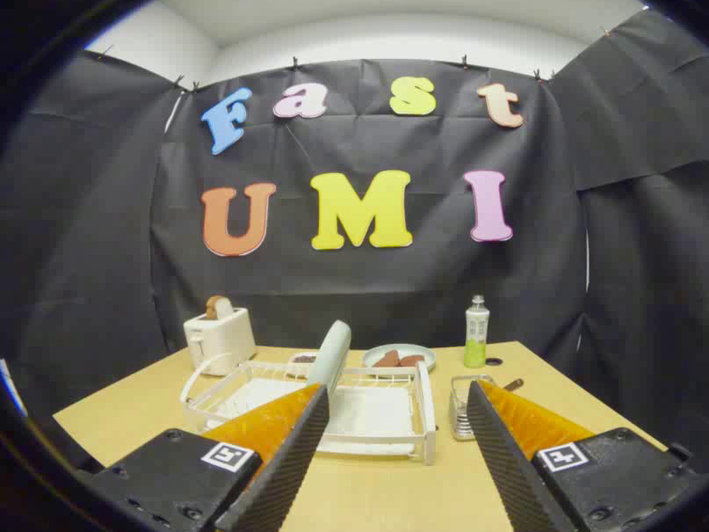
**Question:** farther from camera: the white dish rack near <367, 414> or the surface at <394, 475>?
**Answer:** white dish rack near <367, 414>

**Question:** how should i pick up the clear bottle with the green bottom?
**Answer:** grip it gently around the sides, keeping it upright

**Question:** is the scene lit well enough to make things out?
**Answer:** yes, it's bright and the objects on the table are easy to make out.

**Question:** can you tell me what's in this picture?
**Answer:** a two-fingered gripper is over a light table with a toaster, a white rack, a plate of food and a bottle, in front of a black backdrop with colourful letters spelling "fast umi".

